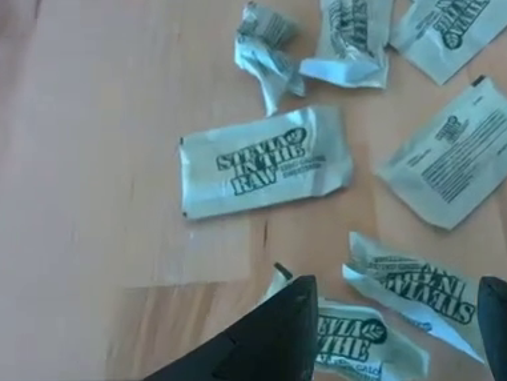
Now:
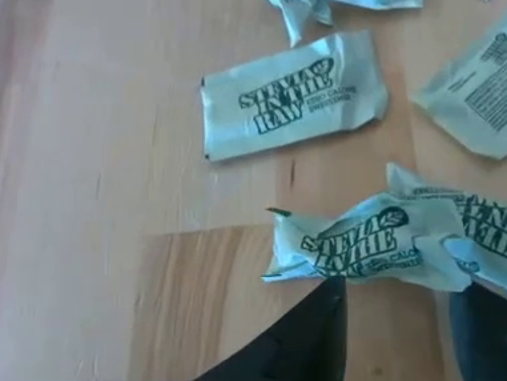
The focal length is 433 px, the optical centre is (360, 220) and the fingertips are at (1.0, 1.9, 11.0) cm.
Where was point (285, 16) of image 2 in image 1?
[263, 87]
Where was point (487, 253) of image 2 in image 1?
[439, 316]
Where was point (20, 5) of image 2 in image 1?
out of view
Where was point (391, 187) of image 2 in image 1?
[353, 254]
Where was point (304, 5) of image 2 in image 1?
[280, 80]
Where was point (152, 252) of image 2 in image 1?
[128, 303]
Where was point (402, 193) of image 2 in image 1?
[364, 260]
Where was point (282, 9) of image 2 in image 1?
[261, 81]
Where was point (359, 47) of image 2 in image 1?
[330, 120]
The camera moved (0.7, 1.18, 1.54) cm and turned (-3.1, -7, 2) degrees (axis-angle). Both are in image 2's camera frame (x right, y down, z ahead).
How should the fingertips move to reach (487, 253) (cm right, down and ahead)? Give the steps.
Match in image 1: (439, 316)
Lens distortion: small
With the camera's turn undone = (439, 316) rotated by (3.1, 7, -2) degrees = (497, 290)
Parallax in y = 290 - 253 = 37 px
Pixels from centre = 290 - 220 = 70 px
Depth = (focal length * move down - pixels from centre * move ahead) / parallax = (433 * 1.18 - 70 * 1.54) / 37 = (510.94 - 107.8) / 37 = 403.14 / 37 = 10.9 cm
Right of the camera = (x - centre x) * depth / focal length = (487 - 360) * 10.9 / 433 = 3.2 cm
Down from the camera = (y - centre y) * depth / focal length = (253 - 220) * 10.9 / 433 = 0.8 cm
Offset = (right, down, depth) - fingertips = (3.2, 0.8, 10.9) - (1.0, 1.9, 11.0) = (2.2, -1.1, -0.1) cm
Between the fingers? maybe
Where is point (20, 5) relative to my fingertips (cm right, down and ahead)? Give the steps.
Match in image 1: out of view, so can't triangulate
Estimated depth ≈ 16.7 cm
Right of the camera ≈ -13.3 cm
Down from the camera ≈ -8.4 cm
Offset = (right, down, depth) - fingertips = (-13.3, -8.4, 16.7) - (1.0, 1.9, 11.0) = (-14.3, -10.3, 5.7) cm
Between the fingers? no
